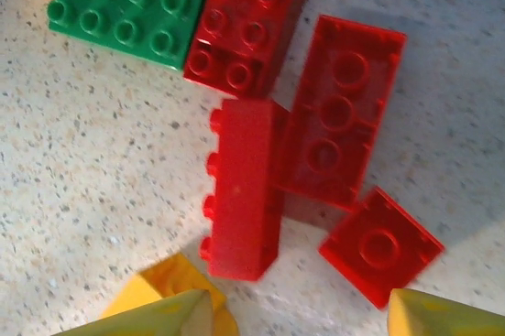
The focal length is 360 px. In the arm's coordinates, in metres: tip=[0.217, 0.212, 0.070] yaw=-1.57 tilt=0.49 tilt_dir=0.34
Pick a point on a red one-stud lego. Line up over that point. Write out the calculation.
Red one-stud lego: at (379, 248)
Spot straight below the gripper: (323, 256)
Error right in the picture ~ 0.022 m
Error up in the picture ~ 0.008 m
Picture right, in the arm's axes = (cos(yaw), sin(yaw)) = (cos(-1.57), sin(-1.57)) = (0.001, -1.000)
Picture up, in the arm's axes = (-sin(yaw), cos(yaw)) = (1.000, 0.001)
Move = error right * picture right + error up * picture up = 0.022 * (0.001, -1.000) + 0.008 * (1.000, 0.001) = (0.008, -0.022) m
Goal = tip + move = (0.217, 0.212) + (0.008, -0.022) = (0.225, 0.190) m
Distance to move = sqrt(0.008**2 + (-0.022)**2) = 0.023 m
Lined up to begin with (within 0.02 m)? 0.023 >= 0.02, so no
